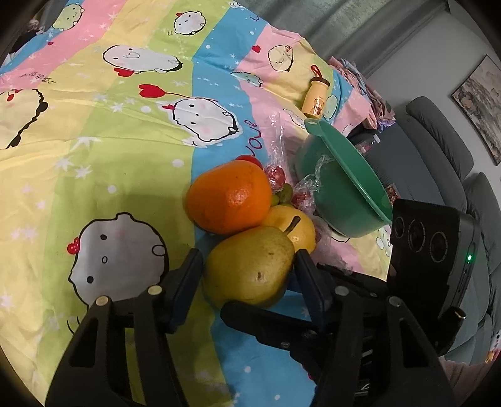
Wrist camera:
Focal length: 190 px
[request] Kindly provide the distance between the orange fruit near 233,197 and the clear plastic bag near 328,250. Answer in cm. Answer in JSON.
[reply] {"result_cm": 16.5}
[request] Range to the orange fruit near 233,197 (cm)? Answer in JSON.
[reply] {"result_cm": 12.6}
